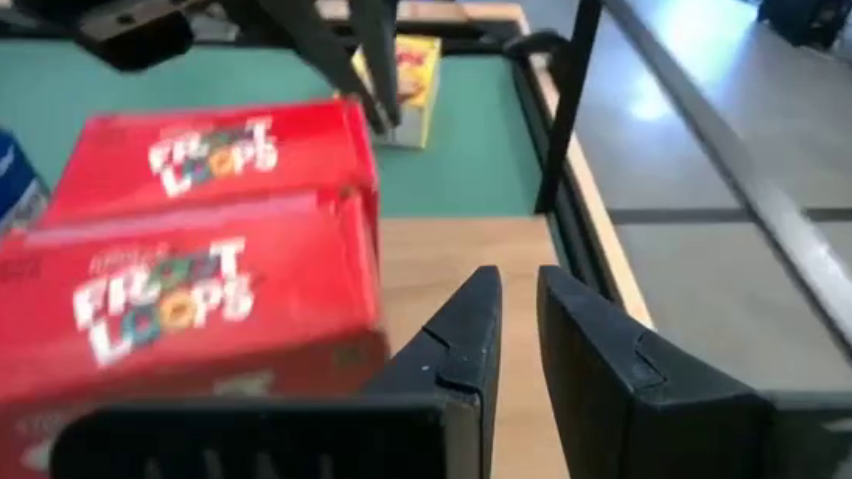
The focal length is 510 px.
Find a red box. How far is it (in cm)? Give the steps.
Pixel: (157, 162)
Edge pixels: (72, 156), (375, 173)
Size in pixels = √((375 − 72)² + (173 − 156)²) = 303 px
Actual size ≈ 7.2 cm
Distance = focal length × actual size / size in pixels = 510 × 7.2 / 303 = 12.1 cm
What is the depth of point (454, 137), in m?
0.434
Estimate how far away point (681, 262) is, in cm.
149.8
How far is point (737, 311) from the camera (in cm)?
137.0
